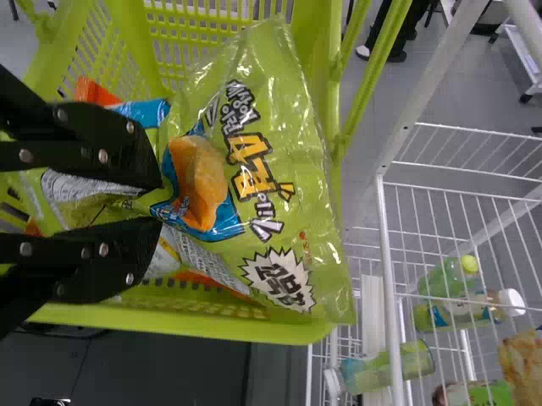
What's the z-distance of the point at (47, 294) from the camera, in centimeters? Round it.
11 centimeters
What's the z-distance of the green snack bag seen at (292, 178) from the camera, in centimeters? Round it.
15 centimeters
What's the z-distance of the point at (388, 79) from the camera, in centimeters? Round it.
167 centimeters
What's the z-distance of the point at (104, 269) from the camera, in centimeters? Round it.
12 centimeters
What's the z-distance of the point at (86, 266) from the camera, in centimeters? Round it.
12 centimeters
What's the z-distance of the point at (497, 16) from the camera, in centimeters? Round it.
196 centimeters
